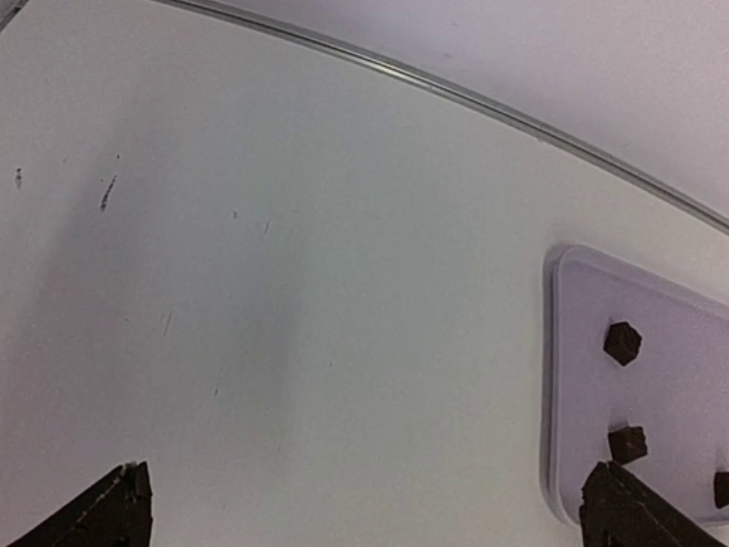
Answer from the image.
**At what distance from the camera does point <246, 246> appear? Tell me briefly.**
Depth: 30.0 centimetres.

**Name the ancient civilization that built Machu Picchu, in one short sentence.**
The Inca built Machu Picchu.

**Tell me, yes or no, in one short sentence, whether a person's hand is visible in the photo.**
No, there is no person's hand in view.

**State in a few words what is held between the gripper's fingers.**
Nothing, it's empty

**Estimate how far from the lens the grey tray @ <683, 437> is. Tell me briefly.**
35.9 centimetres.

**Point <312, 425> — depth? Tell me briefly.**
Maybe 27.1 centimetres.

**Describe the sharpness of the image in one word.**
Soft

